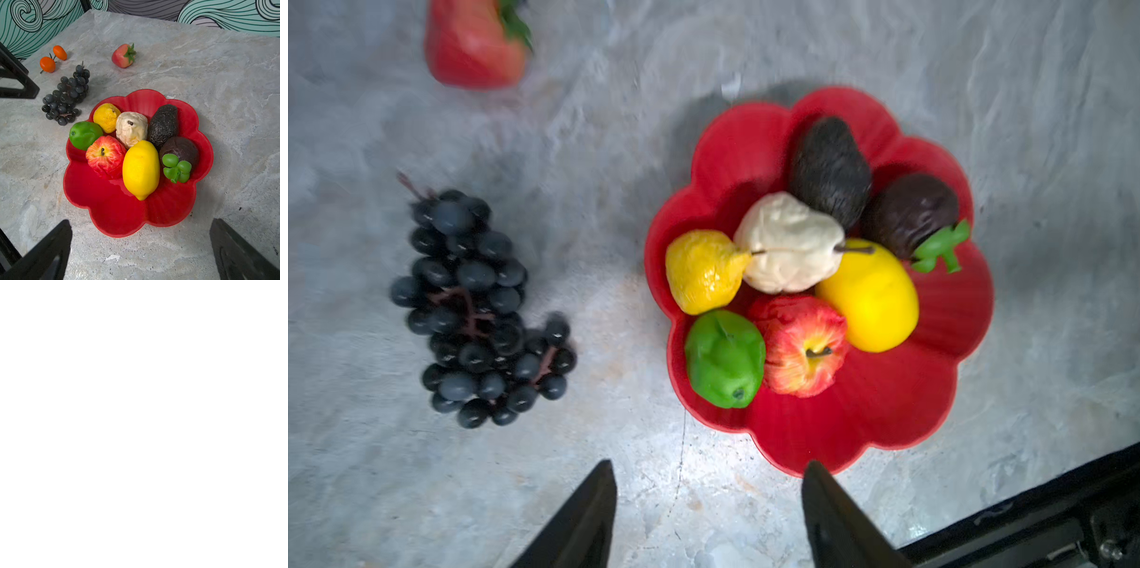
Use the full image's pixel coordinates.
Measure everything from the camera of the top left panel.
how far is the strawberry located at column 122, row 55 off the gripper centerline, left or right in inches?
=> 1.8 inches left.
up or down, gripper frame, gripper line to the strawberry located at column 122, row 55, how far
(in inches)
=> 3.3 inches up.
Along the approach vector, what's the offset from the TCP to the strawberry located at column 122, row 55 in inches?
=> 16.5 inches.
